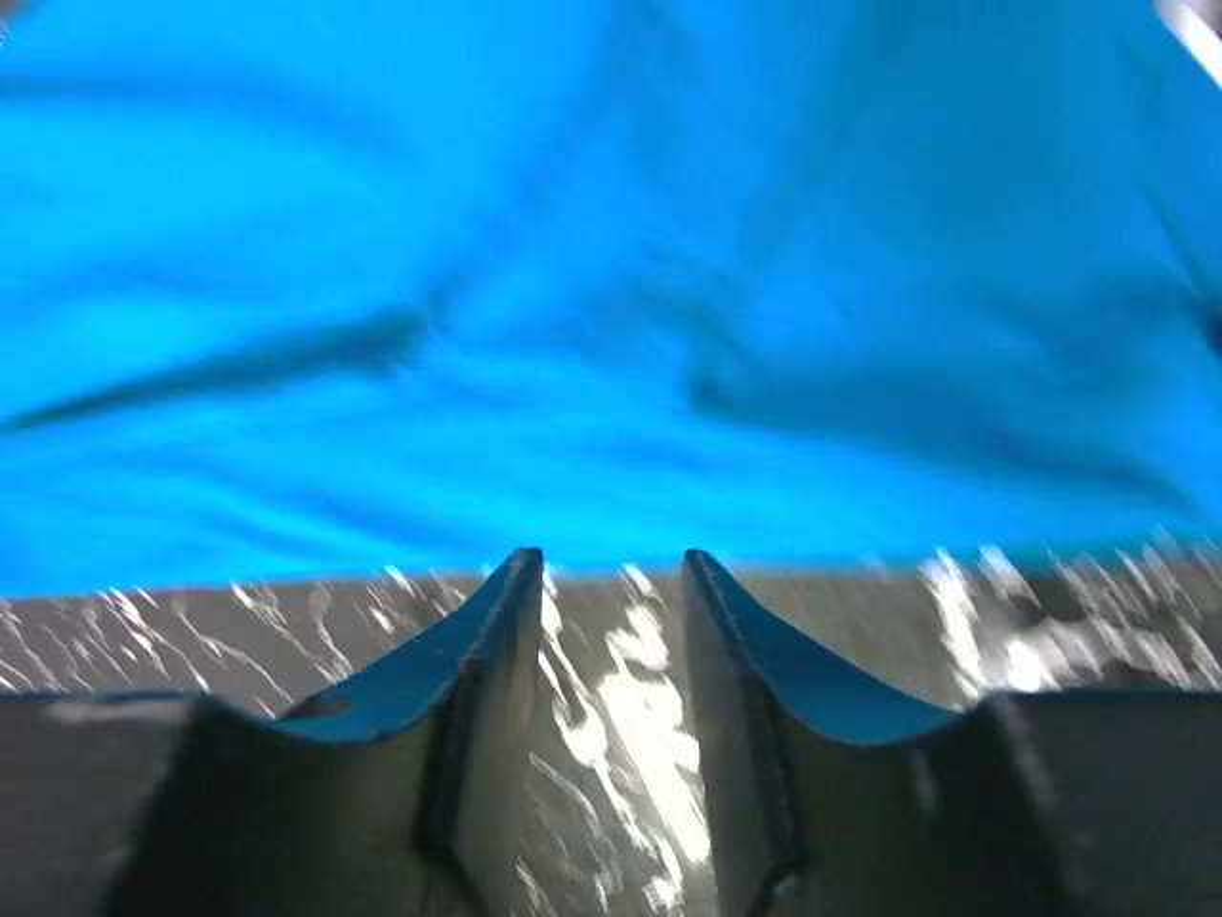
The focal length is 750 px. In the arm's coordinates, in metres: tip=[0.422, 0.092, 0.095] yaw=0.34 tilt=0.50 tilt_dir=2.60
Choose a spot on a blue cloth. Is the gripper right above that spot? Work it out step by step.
Blue cloth: at (409, 285)
Where the gripper would land: (703, 406)
Offset right in the picture ≈ -0.091 m
Offset up in the picture ≈ 0.029 m
Picture right, in the arm's axes = (cos(yaw), sin(yaw)) = (cos(0.34), sin(0.34)) = (0.943, 0.333)
Picture up, in the arm's axes = (-sin(yaw), cos(yaw)) = (-0.333, 0.943)
Move = offset right * picture right + offset up * picture up = -0.091 * (0.943, 0.333) + 0.029 * (-0.333, 0.943) = (-0.095, -0.003) m
Goal = tip + move = (0.422, 0.092) + (-0.095, -0.003) = (0.327, 0.089) m
Length of the move = sqrt((-0.095)^2 + (-0.003)^2) = 0.095 m
Lined up (within 0.02 m)? 0.095 >= 0.02, so no
